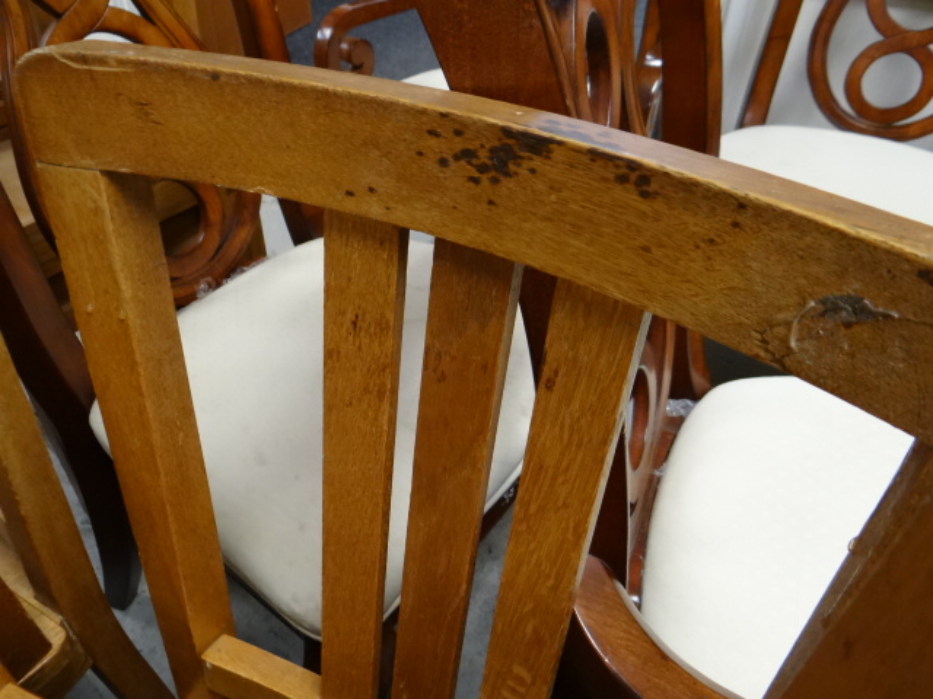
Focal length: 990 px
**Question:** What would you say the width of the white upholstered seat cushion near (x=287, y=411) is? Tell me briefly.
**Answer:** 43.4 cm, roughly.

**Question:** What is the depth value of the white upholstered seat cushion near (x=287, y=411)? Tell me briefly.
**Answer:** Close to 98.1 cm.

